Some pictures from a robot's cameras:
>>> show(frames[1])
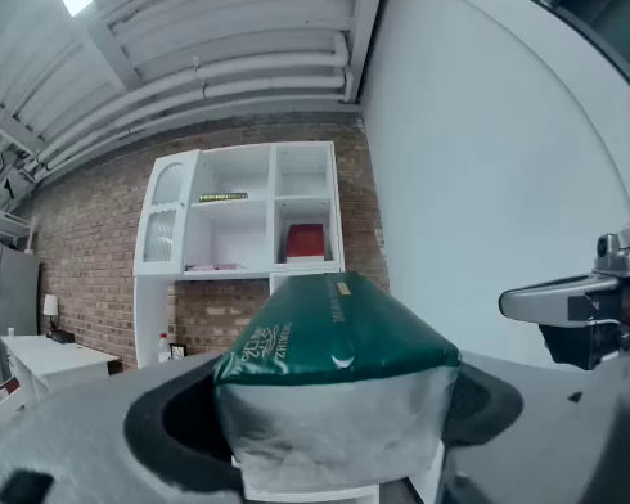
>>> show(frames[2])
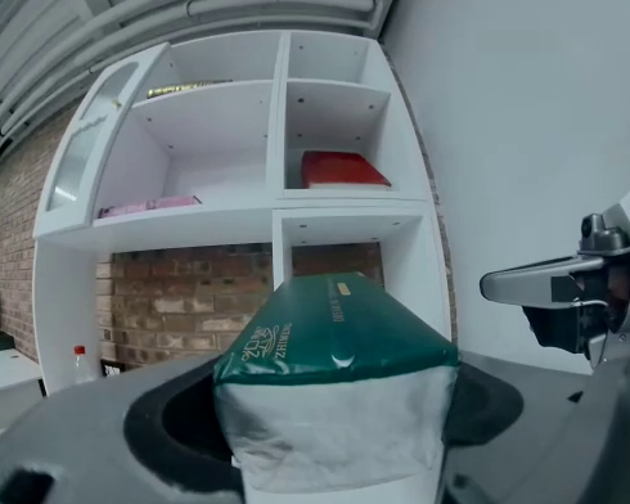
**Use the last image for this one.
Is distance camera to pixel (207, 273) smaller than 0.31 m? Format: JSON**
{"estimate": false}

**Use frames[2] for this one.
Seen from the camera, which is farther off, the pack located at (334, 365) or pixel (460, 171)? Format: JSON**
{"estimate": "pixel (460, 171)"}

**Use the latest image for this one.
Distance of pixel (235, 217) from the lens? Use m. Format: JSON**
{"estimate_m": 0.338}

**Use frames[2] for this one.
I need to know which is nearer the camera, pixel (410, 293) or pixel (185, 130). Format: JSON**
{"estimate": "pixel (410, 293)"}

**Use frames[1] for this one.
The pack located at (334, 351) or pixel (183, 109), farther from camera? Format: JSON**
{"estimate": "pixel (183, 109)"}

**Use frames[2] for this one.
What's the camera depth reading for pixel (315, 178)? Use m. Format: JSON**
{"estimate_m": 0.388}

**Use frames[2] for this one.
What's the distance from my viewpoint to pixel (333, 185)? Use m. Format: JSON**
{"estimate_m": 0.356}

